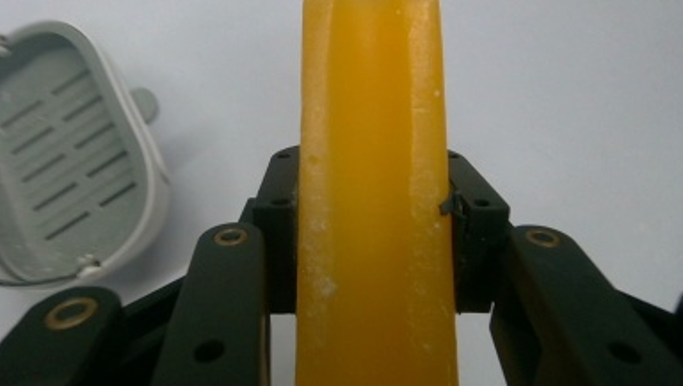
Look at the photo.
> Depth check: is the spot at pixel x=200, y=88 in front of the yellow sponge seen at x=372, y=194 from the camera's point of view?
No.
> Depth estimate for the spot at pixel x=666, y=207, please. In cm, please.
25.0 centimetres.
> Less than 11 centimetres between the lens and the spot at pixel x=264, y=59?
No.
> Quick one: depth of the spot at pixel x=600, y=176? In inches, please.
9.9 inches.
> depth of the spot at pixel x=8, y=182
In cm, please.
18.6 centimetres.
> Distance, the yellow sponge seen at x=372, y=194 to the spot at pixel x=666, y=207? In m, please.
0.264 metres.
